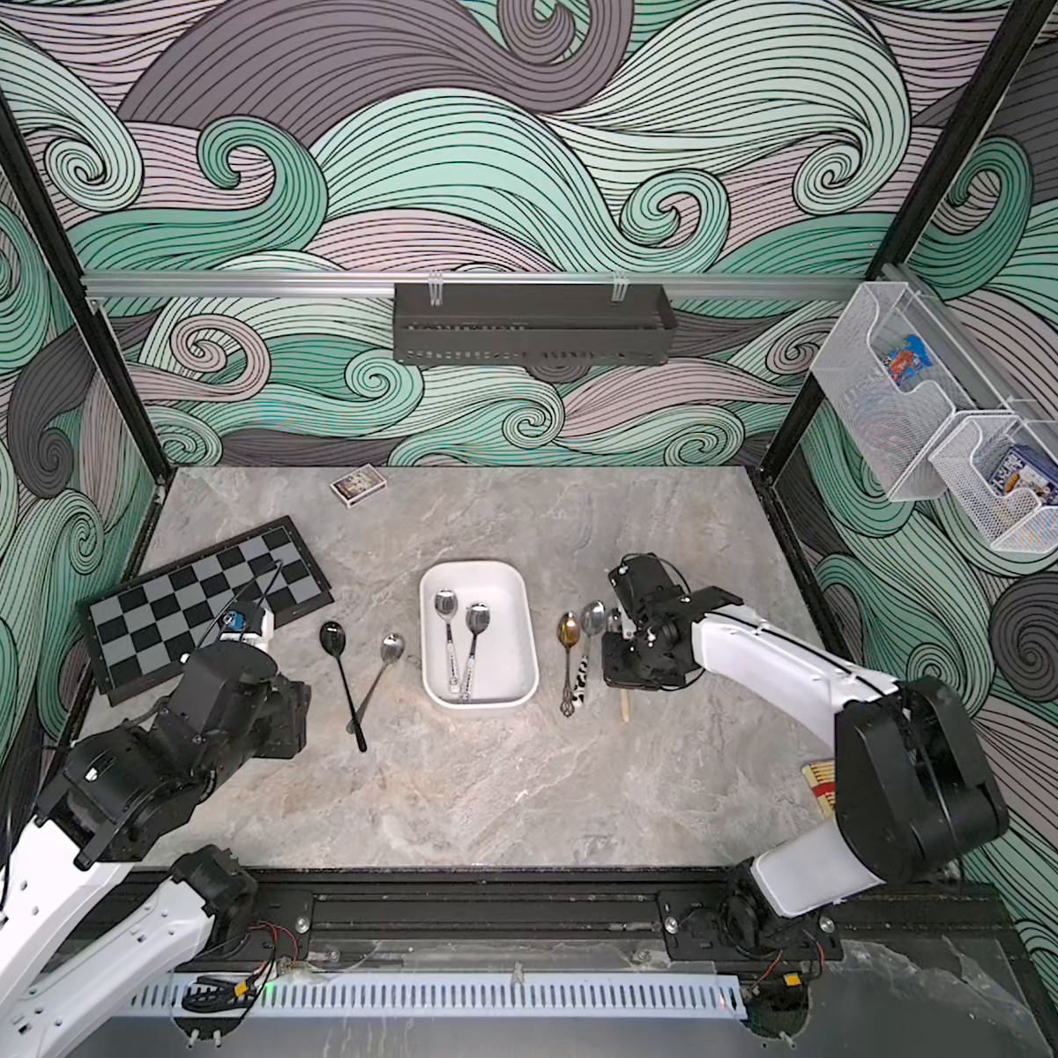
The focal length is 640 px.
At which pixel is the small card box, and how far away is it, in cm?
(355, 486), 119.1 cm
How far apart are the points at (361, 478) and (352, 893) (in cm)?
68.5
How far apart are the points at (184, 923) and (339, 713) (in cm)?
34.9
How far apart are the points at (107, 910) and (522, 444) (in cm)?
99.3
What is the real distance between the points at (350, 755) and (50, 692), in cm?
45.0
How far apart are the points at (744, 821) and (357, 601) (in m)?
0.627
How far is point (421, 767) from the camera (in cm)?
87.8
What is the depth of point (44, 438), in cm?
91.9
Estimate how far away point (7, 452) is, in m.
0.839
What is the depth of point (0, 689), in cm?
82.4
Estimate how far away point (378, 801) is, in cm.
84.4
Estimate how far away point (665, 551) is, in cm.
111.5
